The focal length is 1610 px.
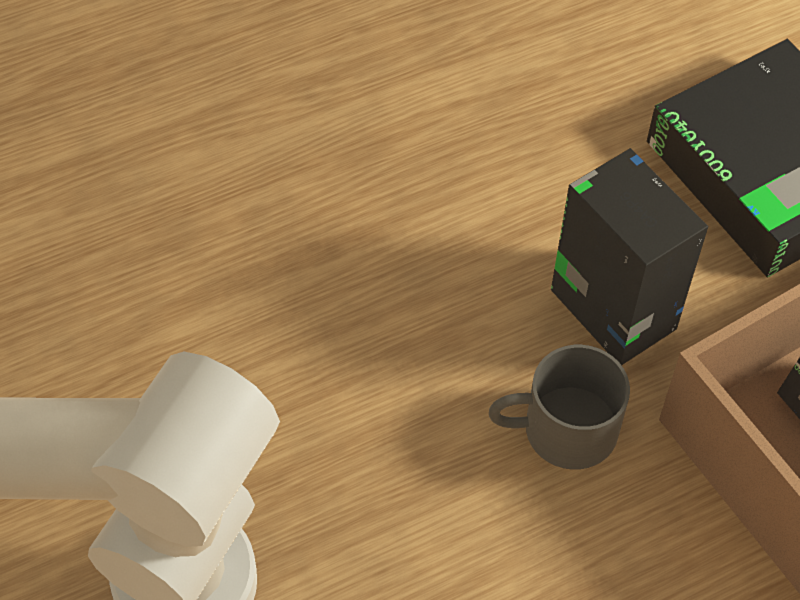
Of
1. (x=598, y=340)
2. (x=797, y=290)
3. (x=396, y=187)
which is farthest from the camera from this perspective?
(x=396, y=187)

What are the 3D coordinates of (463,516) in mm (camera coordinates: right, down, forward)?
(56, 190, 1410)

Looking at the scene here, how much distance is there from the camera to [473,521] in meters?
1.408

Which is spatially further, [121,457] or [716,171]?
[716,171]

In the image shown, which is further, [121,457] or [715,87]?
[715,87]

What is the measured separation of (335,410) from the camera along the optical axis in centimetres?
146.5

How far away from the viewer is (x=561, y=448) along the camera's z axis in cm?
140.8

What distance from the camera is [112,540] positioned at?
1.232m

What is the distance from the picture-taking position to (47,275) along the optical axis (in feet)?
5.048

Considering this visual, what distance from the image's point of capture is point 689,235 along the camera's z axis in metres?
1.366

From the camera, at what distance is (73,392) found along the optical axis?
147.1cm

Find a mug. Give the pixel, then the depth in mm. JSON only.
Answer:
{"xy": [574, 400], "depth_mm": 1469}

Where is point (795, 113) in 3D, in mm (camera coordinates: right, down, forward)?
(388, -183, 1582)

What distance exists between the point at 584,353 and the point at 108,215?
49.1 cm

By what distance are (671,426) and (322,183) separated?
0.423 meters

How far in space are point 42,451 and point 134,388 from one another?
37.0 cm

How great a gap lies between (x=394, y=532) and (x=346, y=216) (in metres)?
0.339

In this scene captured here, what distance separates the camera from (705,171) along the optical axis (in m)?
1.558
